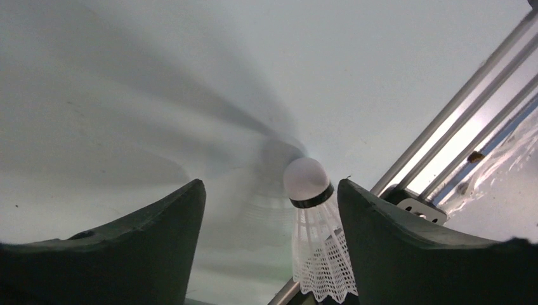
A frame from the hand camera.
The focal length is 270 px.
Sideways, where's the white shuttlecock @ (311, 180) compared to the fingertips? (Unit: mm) 23 mm to the right.
